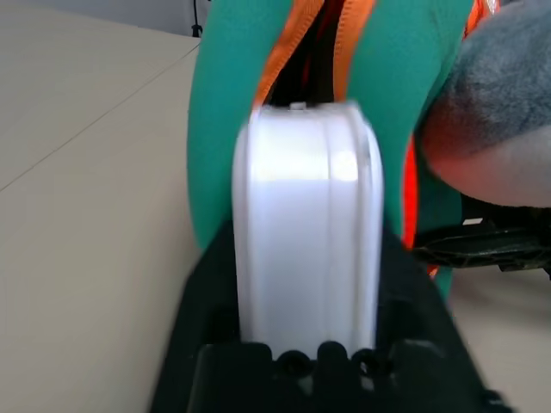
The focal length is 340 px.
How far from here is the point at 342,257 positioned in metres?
0.080

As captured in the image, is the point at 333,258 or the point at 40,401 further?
the point at 40,401

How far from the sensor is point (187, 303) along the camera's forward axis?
8.3 cm

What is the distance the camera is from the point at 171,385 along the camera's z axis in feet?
0.215

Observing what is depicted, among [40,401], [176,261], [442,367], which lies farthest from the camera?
[176,261]

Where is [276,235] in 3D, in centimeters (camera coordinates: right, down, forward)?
(0.0, 0.6, 7.9)

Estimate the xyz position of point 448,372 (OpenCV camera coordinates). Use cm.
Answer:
(3.2, 3.1, 6.3)

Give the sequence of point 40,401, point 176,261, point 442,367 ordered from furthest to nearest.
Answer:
point 176,261
point 40,401
point 442,367

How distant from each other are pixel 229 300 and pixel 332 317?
0.025 m

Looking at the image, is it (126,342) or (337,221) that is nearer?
(337,221)

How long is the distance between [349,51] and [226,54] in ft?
0.128

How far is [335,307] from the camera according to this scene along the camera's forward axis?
0.081m

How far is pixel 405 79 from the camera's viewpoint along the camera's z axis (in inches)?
4.04

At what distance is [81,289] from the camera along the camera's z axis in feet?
0.905

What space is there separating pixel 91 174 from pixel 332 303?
371mm

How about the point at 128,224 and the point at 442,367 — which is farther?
the point at 128,224

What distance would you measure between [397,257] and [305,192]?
0.110 ft

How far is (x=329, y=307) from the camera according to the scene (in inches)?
3.20

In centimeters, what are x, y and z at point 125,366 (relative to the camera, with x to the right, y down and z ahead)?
(-10.6, 11.1, 23.8)

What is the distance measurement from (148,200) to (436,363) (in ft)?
1.107

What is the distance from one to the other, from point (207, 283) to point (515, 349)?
0.300 metres

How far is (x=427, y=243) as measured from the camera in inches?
7.30

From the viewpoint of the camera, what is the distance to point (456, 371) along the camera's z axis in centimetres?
6.3
